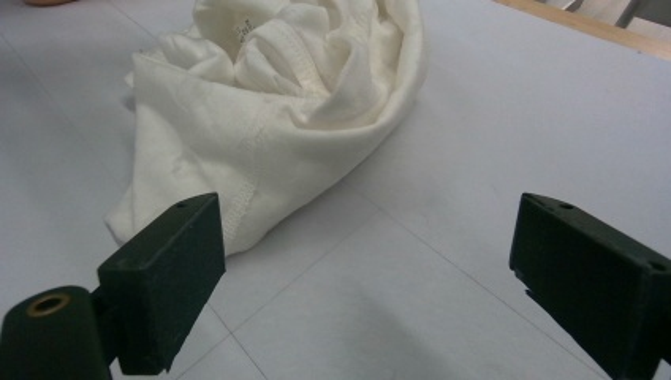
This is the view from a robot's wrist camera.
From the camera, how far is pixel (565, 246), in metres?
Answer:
Roughly 0.076 m from the viewpoint.
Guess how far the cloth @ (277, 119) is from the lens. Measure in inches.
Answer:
Looks like 5.2 in.
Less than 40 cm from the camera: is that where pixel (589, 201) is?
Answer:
yes
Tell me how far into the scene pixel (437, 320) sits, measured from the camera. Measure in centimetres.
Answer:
About 14.6 cm.
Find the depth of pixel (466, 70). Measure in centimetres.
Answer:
Approximately 27.4 cm.
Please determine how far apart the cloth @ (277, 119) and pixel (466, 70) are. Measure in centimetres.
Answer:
Roughly 20.1 cm in a straight line.
